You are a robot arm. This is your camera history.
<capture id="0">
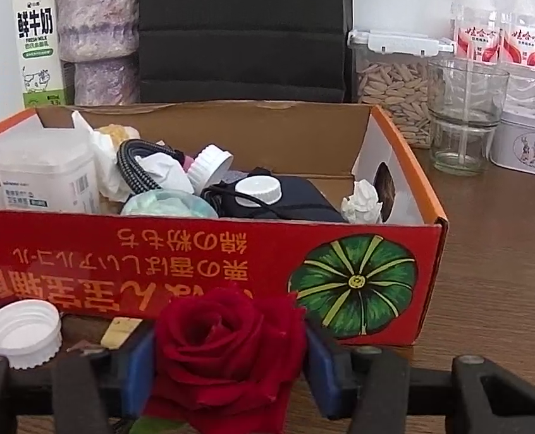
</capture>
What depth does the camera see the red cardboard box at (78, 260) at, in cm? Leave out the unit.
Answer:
21.8
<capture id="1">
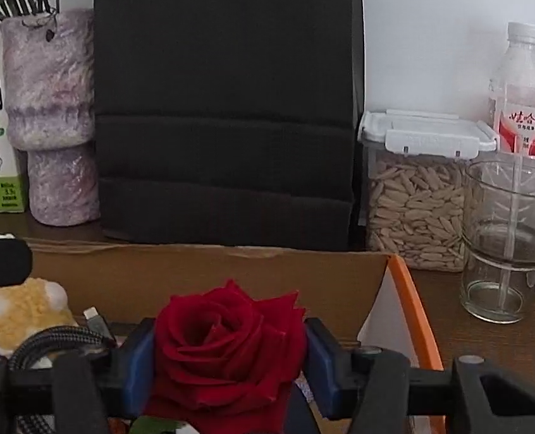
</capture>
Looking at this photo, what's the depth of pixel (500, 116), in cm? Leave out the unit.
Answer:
39.1
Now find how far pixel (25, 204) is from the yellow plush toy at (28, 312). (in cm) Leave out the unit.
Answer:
35.6
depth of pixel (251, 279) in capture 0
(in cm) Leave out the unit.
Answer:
21.4
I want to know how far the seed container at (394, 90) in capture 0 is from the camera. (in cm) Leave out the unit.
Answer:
50.0
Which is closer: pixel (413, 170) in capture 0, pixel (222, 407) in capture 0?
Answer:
pixel (222, 407) in capture 0
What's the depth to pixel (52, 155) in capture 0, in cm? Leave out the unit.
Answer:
26.1
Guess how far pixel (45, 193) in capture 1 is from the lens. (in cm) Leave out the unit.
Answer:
49.4
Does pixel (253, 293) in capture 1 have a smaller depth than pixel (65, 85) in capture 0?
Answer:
yep
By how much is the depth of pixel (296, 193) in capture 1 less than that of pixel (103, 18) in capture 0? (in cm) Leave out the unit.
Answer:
13.0
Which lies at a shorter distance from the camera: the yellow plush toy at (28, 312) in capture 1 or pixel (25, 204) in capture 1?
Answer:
yellow plush toy at (28, 312) in capture 1
